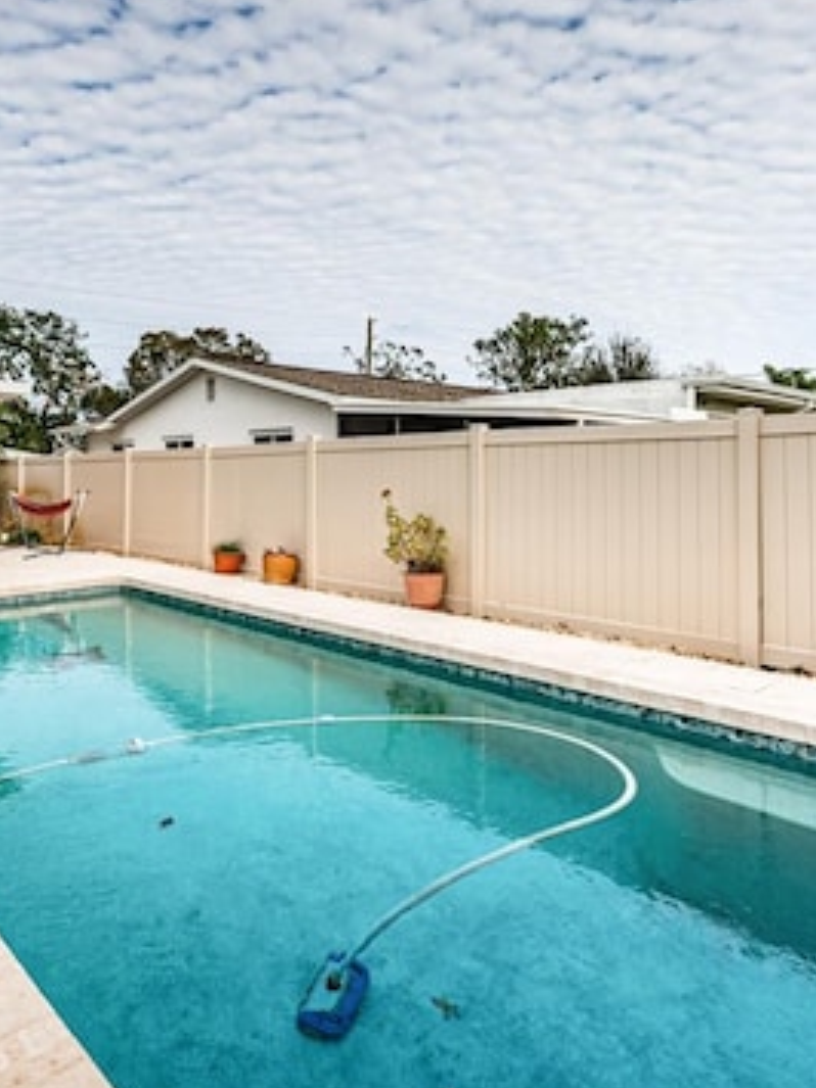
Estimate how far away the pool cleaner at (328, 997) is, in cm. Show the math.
Endpoints: (357, 954), (312, 1039)
Real size ≈ 32.2 cm
Size in the image = √((357 − 312)² + (1039 − 954)²) = 96 px
Focal length ≈ 870 px
Depth = focal length × real size / size in the image = 870 × 32.2 / 96 = 291.8 cm
